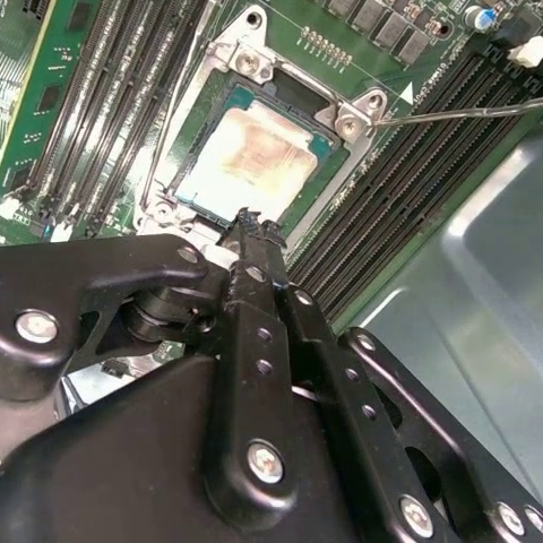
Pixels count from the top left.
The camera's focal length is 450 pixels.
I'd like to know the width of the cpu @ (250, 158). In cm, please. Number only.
4.4
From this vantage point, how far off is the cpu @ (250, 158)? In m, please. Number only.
0.179
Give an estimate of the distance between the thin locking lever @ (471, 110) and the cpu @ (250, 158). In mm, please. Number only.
86
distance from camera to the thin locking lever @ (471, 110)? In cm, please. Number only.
17.0
